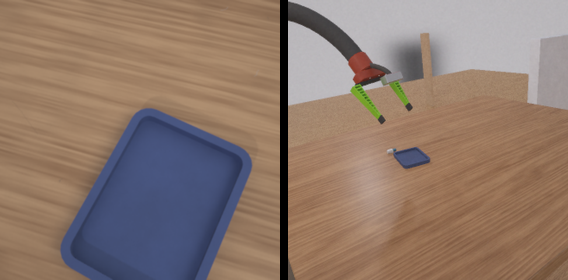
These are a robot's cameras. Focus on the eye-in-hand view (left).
> Tell me the distance between the camera and the tray near (158,203).
(a) 31 cm
(b) 22 cm
(b)
> Tell me the distance between the camera and the surface at (260,239).
(a) 11 cm
(b) 83 cm
(c) 21 cm
(d) 42 cm
(c)
> Tell me the distance between the camera and the surface at (140,268).
(a) 12 cm
(b) 20 cm
(c) 7 cm
(b)
> Tell me the distance between the camera and the surface at (77,32).
(a) 18 cm
(b) 58 cm
(c) 27 cm
(d) 40 cm
(c)
> Tell me the distance between the camera and the surface at (144,46).
(a) 26 cm
(b) 13 cm
(c) 54 cm
(d) 110 cm
(a)
> Tell me the distance between the camera and the surface at (143,40).
(a) 27 cm
(b) 40 cm
(a)
> distance camera the surface at (237,270)
(a) 10 cm
(b) 41 cm
(c) 21 cm
(d) 82 cm
(c)
